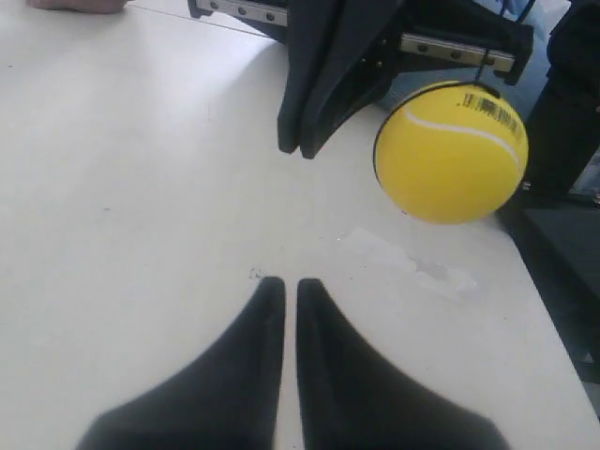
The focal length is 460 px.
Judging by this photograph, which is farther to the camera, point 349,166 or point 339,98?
point 349,166

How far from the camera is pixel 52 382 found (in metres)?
0.236

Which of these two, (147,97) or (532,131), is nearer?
(532,131)

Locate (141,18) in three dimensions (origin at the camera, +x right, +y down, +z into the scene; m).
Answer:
(-0.226, -0.268, 0.671)

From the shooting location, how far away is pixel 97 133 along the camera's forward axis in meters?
0.418

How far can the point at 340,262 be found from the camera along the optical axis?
1.133 ft

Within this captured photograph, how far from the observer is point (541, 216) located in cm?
41.2

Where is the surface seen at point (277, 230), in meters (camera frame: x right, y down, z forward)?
(-0.016, 0.020, 0.360)

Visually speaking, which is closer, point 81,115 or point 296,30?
point 296,30

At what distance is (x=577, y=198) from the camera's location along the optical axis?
0.430 m

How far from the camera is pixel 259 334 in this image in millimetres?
85

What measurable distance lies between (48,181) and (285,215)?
184 millimetres

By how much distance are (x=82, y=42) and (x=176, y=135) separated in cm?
23.8

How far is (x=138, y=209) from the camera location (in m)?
0.348

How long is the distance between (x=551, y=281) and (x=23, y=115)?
19.05 inches

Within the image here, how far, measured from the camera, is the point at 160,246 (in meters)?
0.323

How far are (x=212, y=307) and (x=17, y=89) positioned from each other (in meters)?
0.326
